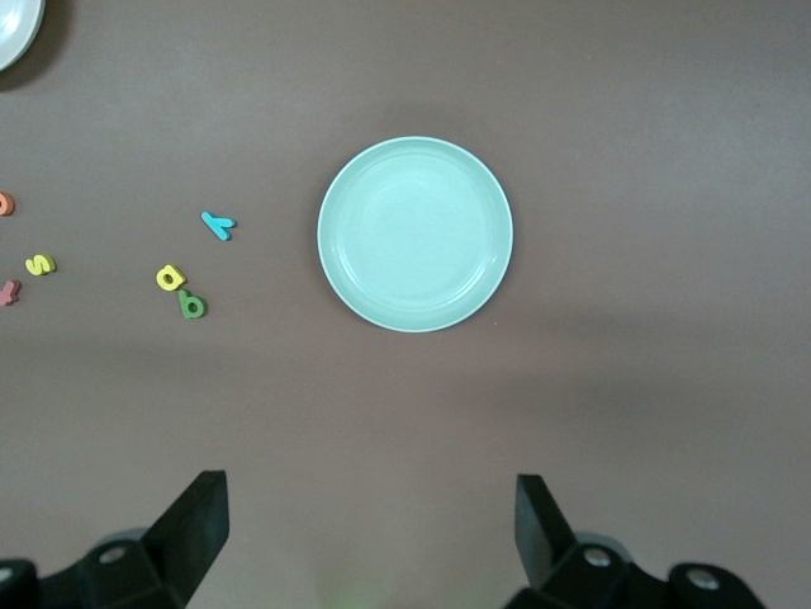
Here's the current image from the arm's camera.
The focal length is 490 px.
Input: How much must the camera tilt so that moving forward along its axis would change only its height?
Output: 13°
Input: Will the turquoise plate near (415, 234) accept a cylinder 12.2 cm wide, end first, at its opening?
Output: yes
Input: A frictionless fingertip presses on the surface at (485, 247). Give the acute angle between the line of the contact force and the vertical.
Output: 20°
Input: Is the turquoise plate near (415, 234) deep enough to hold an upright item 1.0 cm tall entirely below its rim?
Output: yes
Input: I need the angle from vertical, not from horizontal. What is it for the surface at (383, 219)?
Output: 88°
